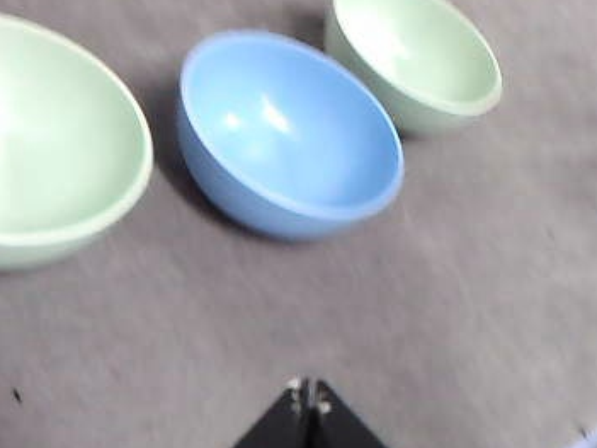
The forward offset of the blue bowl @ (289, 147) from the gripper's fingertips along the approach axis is 36.6 centimetres.
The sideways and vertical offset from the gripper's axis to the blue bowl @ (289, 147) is 1.2 centimetres to the left and 3.8 centimetres down.
